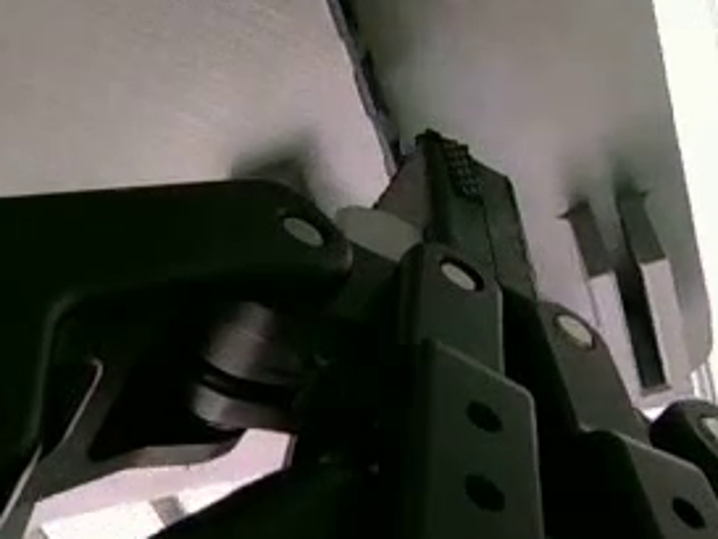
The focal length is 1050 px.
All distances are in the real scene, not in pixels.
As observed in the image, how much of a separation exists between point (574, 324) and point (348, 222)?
0.104 ft

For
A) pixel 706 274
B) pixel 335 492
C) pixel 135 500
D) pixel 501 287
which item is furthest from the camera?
pixel 135 500

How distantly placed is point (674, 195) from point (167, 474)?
0.138m

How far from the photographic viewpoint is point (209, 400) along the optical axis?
111mm

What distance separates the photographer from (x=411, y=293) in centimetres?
11.6

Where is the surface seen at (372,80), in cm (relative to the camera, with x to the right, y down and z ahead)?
(0.2, -3.5, 19.2)

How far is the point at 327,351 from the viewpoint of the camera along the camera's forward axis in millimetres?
115

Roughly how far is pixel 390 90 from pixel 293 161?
0.079 feet

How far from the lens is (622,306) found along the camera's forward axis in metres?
0.195

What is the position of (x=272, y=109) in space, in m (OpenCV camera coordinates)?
(-0.017, -0.031, 0.202)

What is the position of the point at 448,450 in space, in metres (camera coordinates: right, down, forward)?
(0.008, 0.015, 0.088)

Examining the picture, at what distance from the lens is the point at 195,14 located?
192mm

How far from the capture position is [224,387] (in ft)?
0.365

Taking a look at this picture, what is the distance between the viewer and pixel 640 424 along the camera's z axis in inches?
4.62

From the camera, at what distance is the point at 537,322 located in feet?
0.417

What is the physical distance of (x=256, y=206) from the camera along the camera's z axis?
0.118 m

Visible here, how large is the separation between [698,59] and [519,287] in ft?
0.289

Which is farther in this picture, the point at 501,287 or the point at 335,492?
the point at 501,287

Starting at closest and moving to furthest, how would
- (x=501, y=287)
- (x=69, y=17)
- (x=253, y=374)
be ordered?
(x=253, y=374), (x=501, y=287), (x=69, y=17)

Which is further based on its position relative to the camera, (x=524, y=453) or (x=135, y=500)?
(x=135, y=500)

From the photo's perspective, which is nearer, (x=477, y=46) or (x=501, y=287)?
(x=501, y=287)

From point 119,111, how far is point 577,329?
0.360 feet
